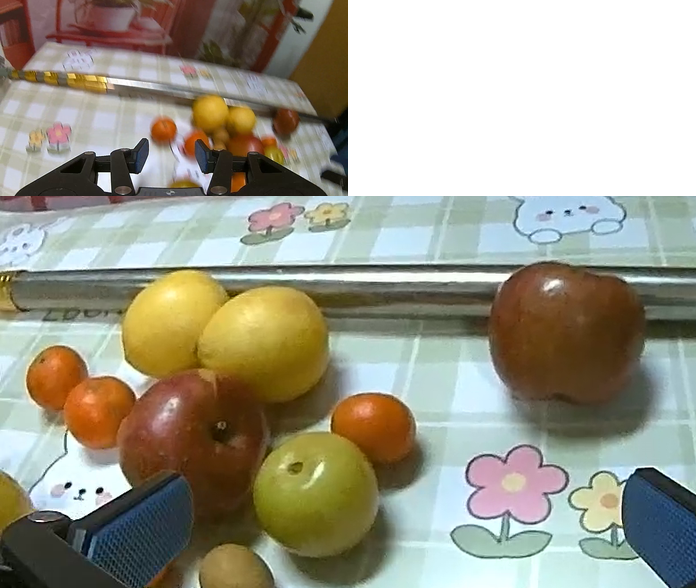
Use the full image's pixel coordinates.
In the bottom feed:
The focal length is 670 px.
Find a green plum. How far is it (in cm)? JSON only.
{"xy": [315, 494], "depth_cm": 23.1}
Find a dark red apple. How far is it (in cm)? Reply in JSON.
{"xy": [566, 333], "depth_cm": 25.5}
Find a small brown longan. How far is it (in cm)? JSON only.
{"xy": [234, 579], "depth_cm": 22.6}
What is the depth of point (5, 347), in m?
0.401
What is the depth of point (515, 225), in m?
0.408
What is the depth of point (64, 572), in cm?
7.2
